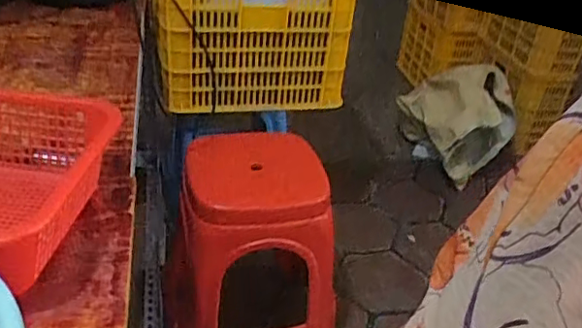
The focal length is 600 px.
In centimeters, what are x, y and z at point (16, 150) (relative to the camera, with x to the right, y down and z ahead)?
(-30.4, -1.4, 66.5)

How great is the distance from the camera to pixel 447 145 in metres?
1.666

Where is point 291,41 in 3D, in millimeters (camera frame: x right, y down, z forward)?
(1, -238, 1169)

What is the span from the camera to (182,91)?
123.2cm

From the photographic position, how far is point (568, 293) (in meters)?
0.265

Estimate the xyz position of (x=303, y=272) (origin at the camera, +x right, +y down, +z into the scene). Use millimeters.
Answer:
(23, 202, 1126)

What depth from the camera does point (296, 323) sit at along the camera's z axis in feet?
3.868

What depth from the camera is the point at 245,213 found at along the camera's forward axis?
3.390ft

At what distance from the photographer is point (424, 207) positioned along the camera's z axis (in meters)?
1.741

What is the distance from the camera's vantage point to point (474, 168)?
5.867 ft

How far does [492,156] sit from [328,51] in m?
0.840

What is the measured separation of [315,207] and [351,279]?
1.268 ft

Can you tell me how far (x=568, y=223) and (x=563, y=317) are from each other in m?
0.043

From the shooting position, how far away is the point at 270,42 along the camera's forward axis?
1.183 meters

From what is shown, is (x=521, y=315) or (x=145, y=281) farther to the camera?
(x=145, y=281)

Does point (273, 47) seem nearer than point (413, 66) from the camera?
Yes

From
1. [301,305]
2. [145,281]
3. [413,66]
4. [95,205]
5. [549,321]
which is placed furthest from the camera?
[413,66]

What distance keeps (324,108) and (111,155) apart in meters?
0.706

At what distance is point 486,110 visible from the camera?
5.660 ft

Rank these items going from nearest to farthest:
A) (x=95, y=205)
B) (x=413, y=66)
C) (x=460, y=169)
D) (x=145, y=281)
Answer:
(x=95, y=205), (x=145, y=281), (x=460, y=169), (x=413, y=66)

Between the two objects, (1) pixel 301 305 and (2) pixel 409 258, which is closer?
(1) pixel 301 305

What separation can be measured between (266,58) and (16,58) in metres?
0.522

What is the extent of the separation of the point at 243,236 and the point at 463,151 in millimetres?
899
